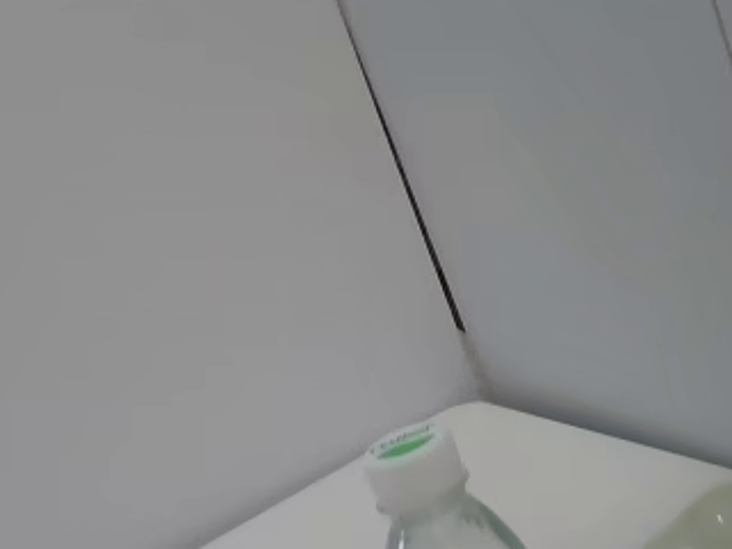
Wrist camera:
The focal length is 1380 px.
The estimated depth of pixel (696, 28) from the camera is 63.2 cm.
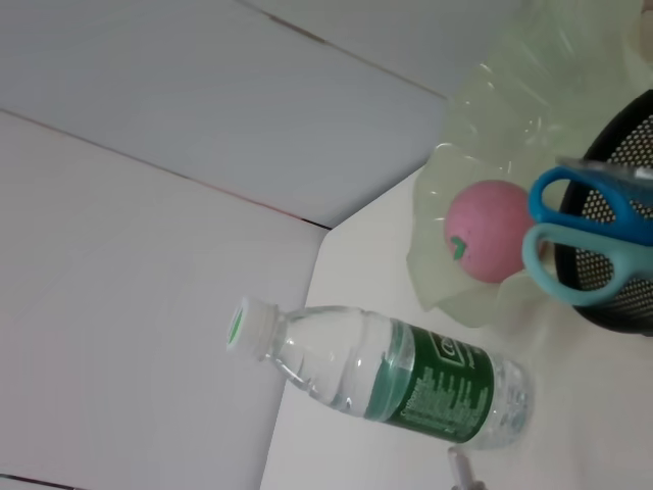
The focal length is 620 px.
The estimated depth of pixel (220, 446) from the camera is 78.1 cm.
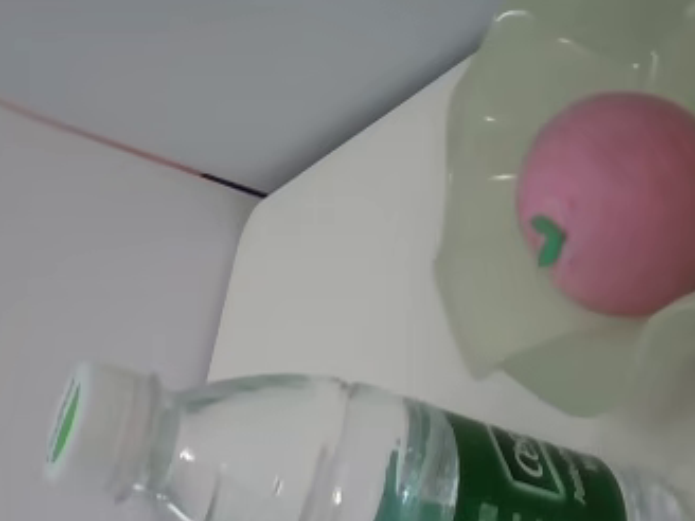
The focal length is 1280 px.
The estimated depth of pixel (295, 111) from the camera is 72.5 cm.
